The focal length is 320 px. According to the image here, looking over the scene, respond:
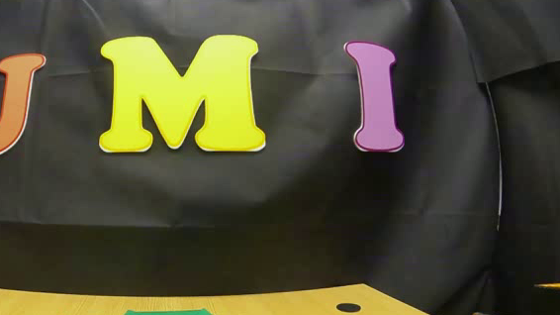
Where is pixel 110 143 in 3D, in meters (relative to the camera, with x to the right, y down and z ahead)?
(-0.313, -0.038, 0.532)

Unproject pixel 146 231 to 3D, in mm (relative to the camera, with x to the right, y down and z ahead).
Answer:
(-253, 162, 554)

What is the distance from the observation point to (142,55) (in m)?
0.58

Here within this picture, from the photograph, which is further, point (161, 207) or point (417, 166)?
point (417, 166)

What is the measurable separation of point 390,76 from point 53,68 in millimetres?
791

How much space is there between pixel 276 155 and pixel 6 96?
22.98 inches

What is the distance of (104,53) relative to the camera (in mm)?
551

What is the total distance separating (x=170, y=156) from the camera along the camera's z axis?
579 millimetres

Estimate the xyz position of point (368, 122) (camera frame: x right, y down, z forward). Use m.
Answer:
(0.216, -0.096, 0.735)

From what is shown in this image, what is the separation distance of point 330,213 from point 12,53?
32.12 inches

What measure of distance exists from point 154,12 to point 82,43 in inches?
6.91

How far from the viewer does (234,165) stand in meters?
0.62

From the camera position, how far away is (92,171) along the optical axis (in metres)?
0.52

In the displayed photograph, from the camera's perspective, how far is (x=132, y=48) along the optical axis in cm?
57.5

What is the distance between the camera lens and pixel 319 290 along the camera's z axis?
0.69 metres

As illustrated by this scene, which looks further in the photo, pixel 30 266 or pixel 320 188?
pixel 320 188

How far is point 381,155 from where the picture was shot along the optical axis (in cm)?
75.8

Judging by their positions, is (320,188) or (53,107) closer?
(53,107)

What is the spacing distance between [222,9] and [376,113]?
1.434 ft

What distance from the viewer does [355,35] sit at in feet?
2.57

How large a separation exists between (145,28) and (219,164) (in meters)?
0.37
